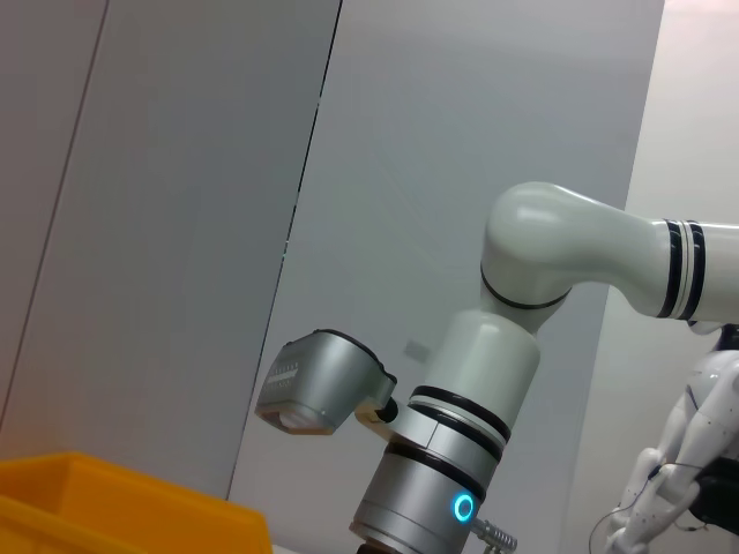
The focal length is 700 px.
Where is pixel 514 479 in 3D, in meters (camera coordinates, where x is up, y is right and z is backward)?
(-0.230, 0.176, -0.817)

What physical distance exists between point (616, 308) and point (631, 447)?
0.516 metres

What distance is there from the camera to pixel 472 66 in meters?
0.888

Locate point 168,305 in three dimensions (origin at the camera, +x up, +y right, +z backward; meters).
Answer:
(-0.024, -0.189, -0.690)

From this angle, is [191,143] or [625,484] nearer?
[191,143]

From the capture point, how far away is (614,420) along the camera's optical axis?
2651mm

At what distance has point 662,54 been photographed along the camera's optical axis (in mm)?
2873

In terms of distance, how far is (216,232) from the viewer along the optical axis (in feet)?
2.453

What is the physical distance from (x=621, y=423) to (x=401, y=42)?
2.130m

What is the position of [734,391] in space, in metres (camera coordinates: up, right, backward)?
(-0.275, 0.921, -1.754)

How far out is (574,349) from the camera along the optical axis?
82.0cm

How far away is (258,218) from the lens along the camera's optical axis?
2.731 ft

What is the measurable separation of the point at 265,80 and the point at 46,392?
40.9 cm

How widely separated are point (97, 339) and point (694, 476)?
1613 millimetres

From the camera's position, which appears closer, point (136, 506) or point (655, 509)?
point (136, 506)

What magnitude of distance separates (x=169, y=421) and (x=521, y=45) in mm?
608

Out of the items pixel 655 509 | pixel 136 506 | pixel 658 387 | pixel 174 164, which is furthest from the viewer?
pixel 658 387

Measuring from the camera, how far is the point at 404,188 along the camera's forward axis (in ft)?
2.927

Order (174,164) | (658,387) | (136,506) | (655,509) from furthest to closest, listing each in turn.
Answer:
1. (658,387)
2. (655,509)
3. (174,164)
4. (136,506)

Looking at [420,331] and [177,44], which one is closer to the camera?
[177,44]

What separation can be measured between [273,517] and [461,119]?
0.552 metres

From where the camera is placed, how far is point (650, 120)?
284.0cm

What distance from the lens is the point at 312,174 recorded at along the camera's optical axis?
92.3cm
